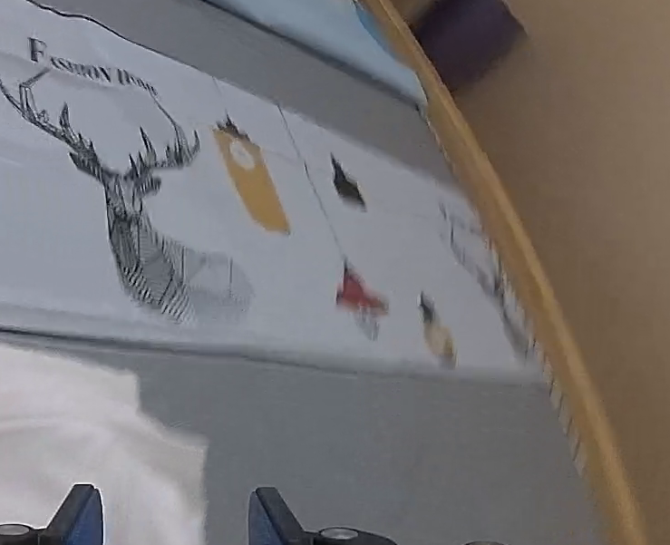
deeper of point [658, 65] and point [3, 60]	point [658, 65]
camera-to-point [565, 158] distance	1.39 metres
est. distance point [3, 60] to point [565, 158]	1.21 metres
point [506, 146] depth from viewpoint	1.49 metres
